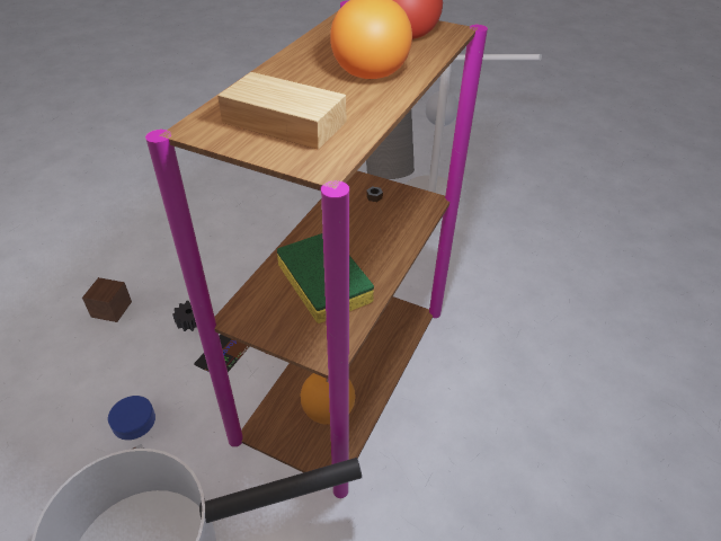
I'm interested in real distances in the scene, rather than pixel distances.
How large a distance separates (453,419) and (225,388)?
1.036ft

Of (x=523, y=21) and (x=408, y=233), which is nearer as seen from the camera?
(x=408, y=233)

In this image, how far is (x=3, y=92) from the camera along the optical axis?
1459mm

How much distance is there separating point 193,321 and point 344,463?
393mm

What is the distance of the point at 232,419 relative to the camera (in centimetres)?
71.8

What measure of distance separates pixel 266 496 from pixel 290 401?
20.7cm

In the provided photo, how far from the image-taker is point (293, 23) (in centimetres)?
182.1

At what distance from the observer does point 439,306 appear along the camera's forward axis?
911mm

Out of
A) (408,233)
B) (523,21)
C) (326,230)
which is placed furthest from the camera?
(523,21)

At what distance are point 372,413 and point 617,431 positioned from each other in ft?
1.093

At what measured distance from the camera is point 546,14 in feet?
6.262

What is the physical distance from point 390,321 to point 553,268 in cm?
32.1

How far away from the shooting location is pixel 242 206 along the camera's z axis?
3.720 feet

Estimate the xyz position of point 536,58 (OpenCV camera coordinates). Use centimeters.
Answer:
(26.3, -31.6, 86.5)

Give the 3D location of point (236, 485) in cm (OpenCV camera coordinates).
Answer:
(-15.5, 26.8, 72.2)

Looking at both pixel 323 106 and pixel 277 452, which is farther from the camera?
pixel 277 452

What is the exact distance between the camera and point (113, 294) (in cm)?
89.3

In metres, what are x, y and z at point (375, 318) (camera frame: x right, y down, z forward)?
(0.016, 0.051, 0.619)

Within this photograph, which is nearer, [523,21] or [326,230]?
[326,230]

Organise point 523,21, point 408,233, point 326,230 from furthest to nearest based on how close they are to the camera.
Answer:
point 523,21
point 408,233
point 326,230

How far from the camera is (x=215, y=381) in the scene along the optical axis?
0.661 metres

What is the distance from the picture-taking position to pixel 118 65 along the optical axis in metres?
1.581

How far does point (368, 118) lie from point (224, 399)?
38.5cm
